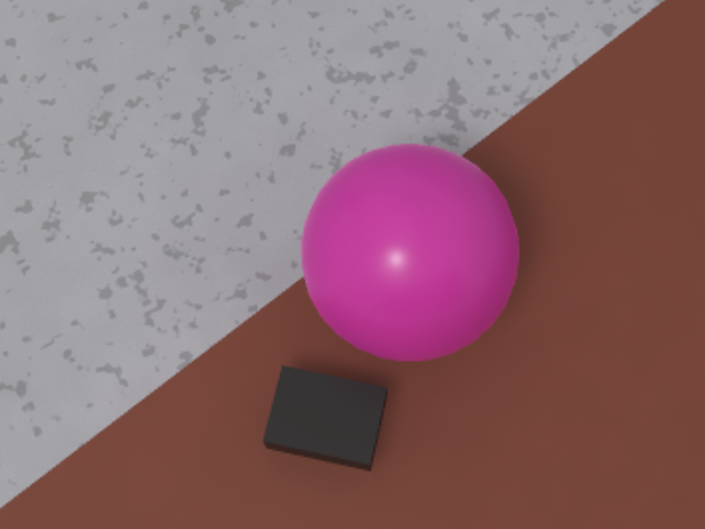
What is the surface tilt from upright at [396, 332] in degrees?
24

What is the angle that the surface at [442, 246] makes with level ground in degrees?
23

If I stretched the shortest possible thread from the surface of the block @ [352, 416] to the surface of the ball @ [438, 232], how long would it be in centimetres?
1.0

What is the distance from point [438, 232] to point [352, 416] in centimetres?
7.1

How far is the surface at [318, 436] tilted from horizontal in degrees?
0

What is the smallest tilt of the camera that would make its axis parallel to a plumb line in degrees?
20

